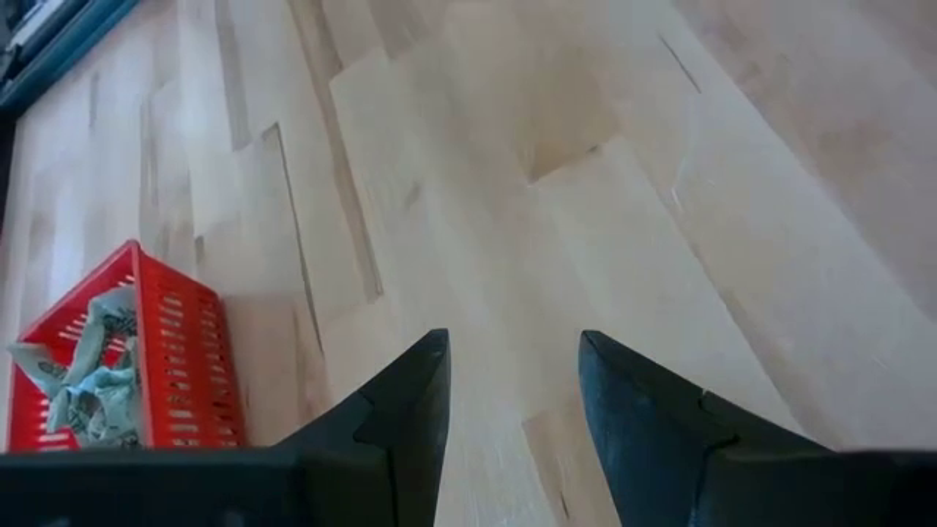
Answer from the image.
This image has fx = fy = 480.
The red basket at (193,417) - right of the hand or not? Answer yes or no. -> No.
How far forward along the gripper's axis does the red basket at (193,417) sit relative to the gripper's fingertips, in millimetres? Leave out the unit. -> 87
In this wrist-cam shot, should you move up or down to point straight at the red basket at (193,417)? -> down
